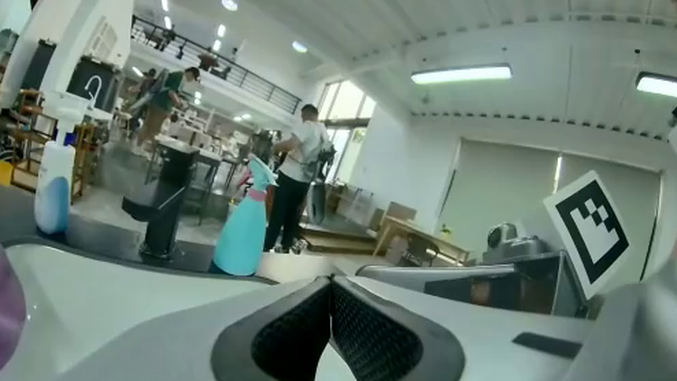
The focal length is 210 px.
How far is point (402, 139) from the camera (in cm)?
425.4
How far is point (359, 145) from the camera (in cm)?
495.4
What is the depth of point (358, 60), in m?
2.93
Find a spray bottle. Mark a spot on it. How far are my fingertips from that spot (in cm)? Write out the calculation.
Where the fingertips would meet: at (337, 269), depth ≈ 11.0 cm
Spray bottle: at (241, 228), depth ≈ 32.4 cm
Ahead = object depth - fingertip depth = 32.4 - 11.0 = 21.4 cm
Right of the fingertips ≈ -14.2 cm
Down from the fingertips ≈ 3.7 cm
Distance = √(ahead² + right² + down²) = √(21.4² + (-14.2)² + 3.7²) = 25.9 cm
